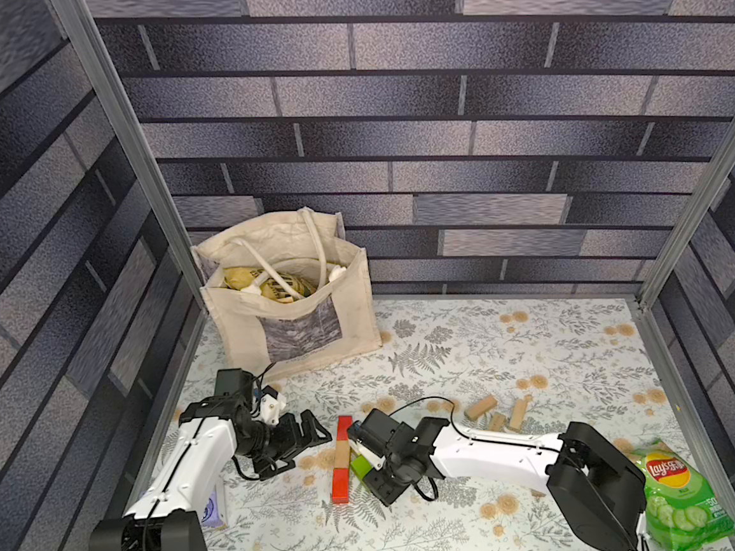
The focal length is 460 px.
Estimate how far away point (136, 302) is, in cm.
95.9
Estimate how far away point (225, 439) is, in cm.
59.4
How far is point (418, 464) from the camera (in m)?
0.65
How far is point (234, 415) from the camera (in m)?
0.63
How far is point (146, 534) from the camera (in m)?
0.45
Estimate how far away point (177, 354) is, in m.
1.15
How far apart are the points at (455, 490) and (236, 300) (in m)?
0.55
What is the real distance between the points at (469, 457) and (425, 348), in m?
0.54
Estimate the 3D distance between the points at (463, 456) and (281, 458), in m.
0.33
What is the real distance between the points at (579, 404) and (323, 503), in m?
0.59
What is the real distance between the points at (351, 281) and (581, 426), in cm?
55.0
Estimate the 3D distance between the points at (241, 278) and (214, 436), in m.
0.43
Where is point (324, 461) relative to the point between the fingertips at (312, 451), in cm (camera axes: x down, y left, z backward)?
4.1, -0.8, -8.5
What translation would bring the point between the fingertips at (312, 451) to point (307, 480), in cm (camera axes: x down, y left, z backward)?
7.3, 2.2, -6.0
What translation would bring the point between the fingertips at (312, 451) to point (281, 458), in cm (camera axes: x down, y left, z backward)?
-1.1, 3.3, 9.2
